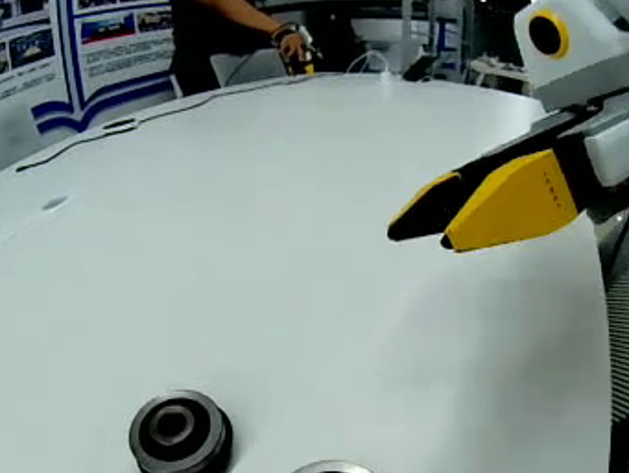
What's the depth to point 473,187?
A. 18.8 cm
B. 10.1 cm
A. 18.8 cm
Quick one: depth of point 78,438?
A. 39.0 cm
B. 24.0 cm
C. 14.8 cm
C. 14.8 cm
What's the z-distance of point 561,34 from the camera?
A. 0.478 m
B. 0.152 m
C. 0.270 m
B. 0.152 m
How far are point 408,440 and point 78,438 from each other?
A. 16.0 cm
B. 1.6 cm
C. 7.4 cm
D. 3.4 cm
A. 16.0 cm
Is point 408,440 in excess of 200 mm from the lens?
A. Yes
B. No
B. No
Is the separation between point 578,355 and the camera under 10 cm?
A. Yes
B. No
B. No
